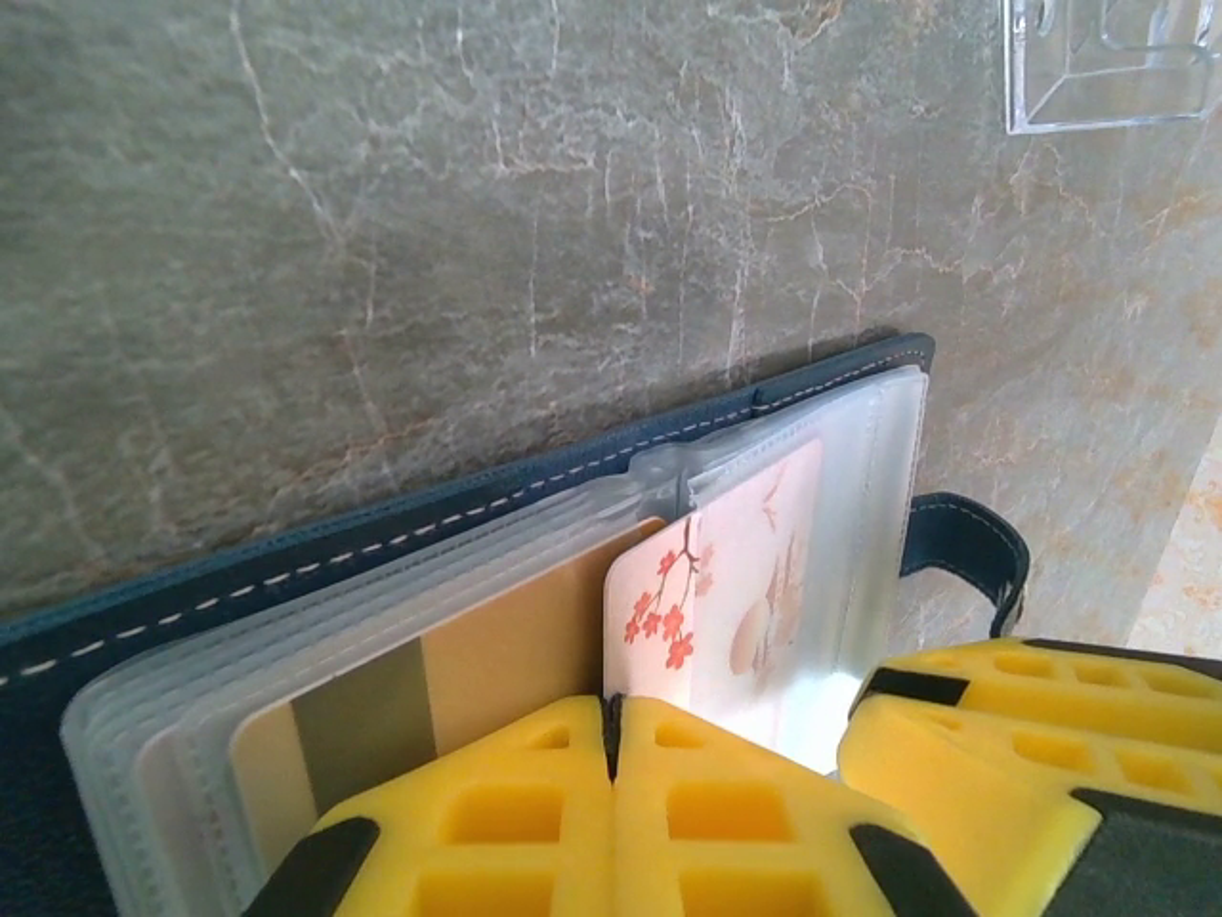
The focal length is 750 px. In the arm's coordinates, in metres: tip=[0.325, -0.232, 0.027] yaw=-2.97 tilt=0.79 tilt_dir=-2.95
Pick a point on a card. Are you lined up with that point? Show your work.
Card: pixel (524, 650)
Spot straight below the gripper: (534, 680)
Offset right in the picture ~ -0.010 m
Offset up in the picture ~ 0.017 m
Picture right, in the arm's axes = (cos(yaw), sin(yaw)) = (cos(-2.97), sin(-2.97)) = (-0.985, -0.171)
Picture up, in the arm's axes = (-sin(yaw), cos(yaw)) = (0.171, -0.985)
Move = offset right * picture right + offset up * picture up = -0.010 * (-0.985, -0.171) + 0.017 * (0.171, -0.985) = (0.013, -0.015) m
Goal = tip + move = (0.325, -0.232) + (0.013, -0.015) = (0.338, -0.247) m
Distance to move = sqrt(0.013**2 + (-0.015)**2) = 0.01985 m
Lined up (within 0.02 m)? 0.01985 < 0.02, so yes
